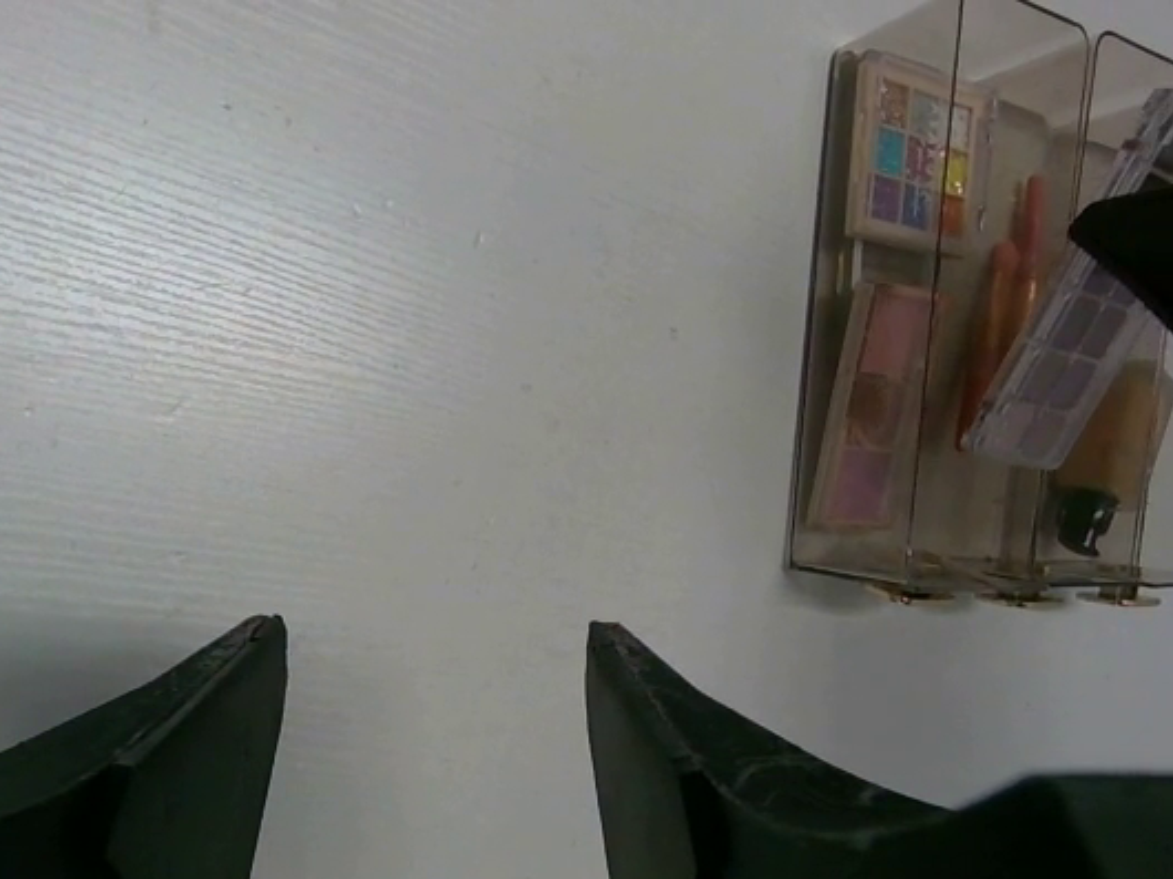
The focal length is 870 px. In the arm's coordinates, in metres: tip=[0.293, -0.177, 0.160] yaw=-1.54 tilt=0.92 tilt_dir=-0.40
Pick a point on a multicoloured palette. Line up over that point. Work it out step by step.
Multicoloured palette: at (915, 189)
Spot straight below the gripper: (232, 562)
Error right in the picture ≈ 0.280 m
Error up in the picture ≈ 0.147 m
Picture right, in the arm's axes = (cos(yaw), sin(yaw)) = (cos(-1.54), sin(-1.54)) = (0.031, -1.000)
Picture up, in the arm's axes = (-sin(yaw), cos(yaw)) = (1.000, 0.031)
Move = error right × picture right + error up × picture up = 0.280 × (0.031, -1.000) + 0.147 × (1.000, 0.031) = (0.156, -0.275) m
Goal = tip + move = (0.293, -0.177) + (0.156, -0.275) = (0.449, -0.452) m
Length of the move = √(0.156² + (-0.275)²) = 0.316 m
Lined up before moving (within 0.02 m)? 0.316 ≥ 0.02, so no
